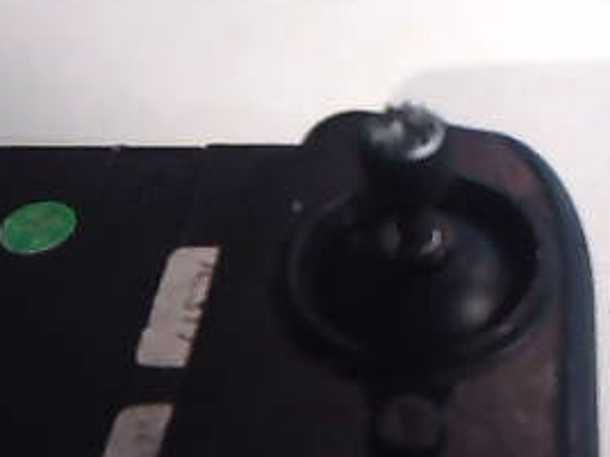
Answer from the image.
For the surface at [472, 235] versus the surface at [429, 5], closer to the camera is the surface at [472, 235].
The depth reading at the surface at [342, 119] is 5.0 inches.
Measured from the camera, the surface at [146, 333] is 4.8 inches away.
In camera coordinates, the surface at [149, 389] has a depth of 4.6 inches.
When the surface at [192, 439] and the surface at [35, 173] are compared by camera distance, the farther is the surface at [35, 173].
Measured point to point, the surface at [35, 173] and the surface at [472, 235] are 2.7 inches apart.
